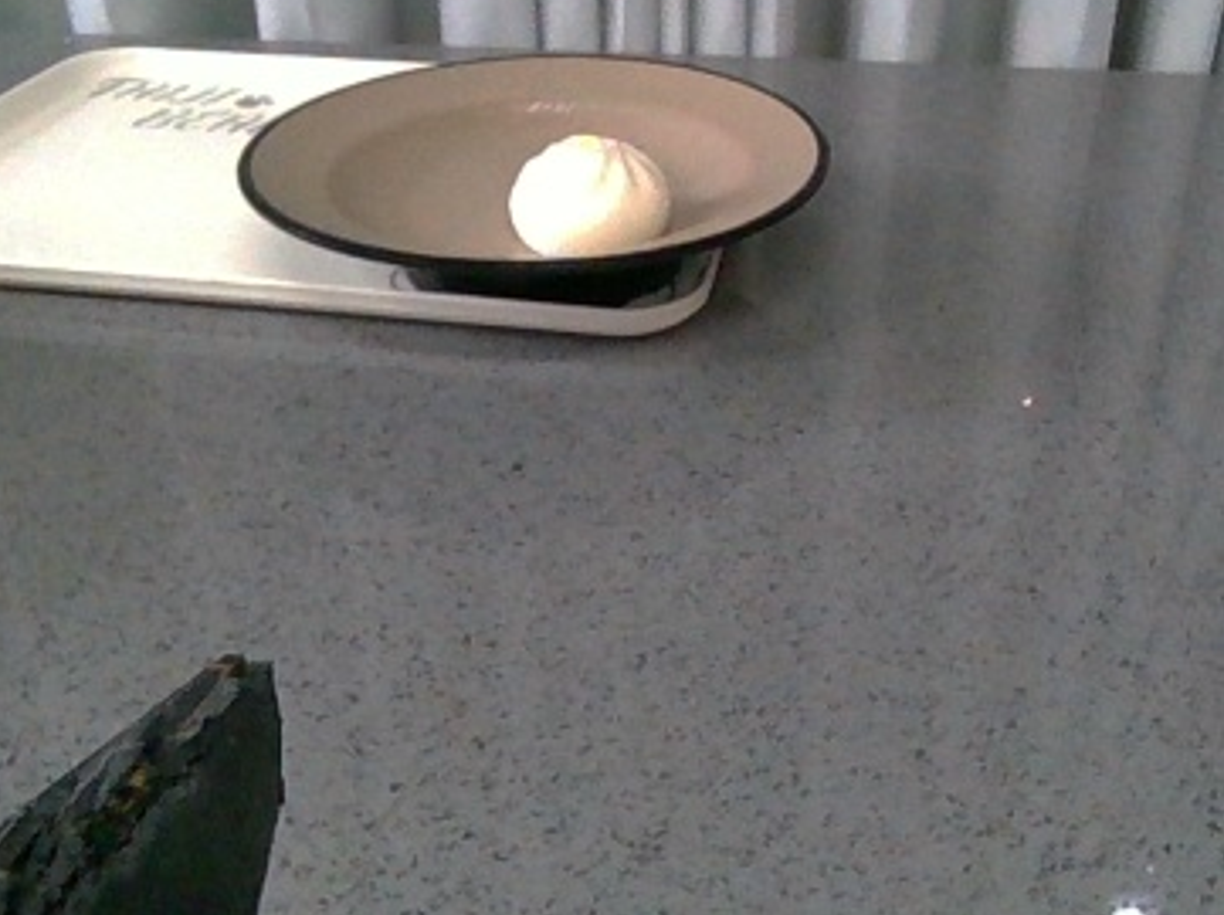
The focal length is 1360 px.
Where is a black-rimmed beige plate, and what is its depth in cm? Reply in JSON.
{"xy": [391, 167], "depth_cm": 55.7}
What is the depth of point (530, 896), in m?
0.280
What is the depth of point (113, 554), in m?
0.377
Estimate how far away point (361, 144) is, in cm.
56.1
